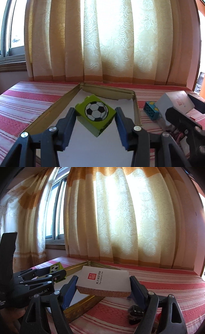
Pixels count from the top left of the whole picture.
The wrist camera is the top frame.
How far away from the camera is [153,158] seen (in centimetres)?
13.8

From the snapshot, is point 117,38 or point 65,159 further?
point 117,38

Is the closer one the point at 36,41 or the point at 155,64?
the point at 36,41

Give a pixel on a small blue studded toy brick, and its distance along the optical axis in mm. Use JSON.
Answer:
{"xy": [151, 110], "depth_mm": 264}

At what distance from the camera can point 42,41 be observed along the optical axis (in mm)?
372

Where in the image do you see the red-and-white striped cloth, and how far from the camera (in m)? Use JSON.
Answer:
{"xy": [16, 103], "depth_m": 0.248}

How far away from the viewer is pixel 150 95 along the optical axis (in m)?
0.414

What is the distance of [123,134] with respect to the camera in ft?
0.256

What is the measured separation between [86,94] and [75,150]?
21.1cm

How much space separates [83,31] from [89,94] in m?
0.270

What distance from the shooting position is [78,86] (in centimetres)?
33.2

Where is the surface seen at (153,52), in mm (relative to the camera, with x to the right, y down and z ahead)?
(272, -160, 456)

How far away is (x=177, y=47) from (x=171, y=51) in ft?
0.168

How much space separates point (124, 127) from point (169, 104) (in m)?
0.069

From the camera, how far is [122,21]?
15.11 inches

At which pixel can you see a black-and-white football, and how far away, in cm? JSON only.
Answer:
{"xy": [96, 115], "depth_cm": 10.4}

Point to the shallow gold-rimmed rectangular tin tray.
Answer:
(135, 103)

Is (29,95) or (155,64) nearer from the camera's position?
(29,95)

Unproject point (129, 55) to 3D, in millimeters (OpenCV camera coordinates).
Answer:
(131, -133, 450)

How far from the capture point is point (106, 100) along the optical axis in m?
0.343

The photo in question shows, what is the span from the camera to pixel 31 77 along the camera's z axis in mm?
450
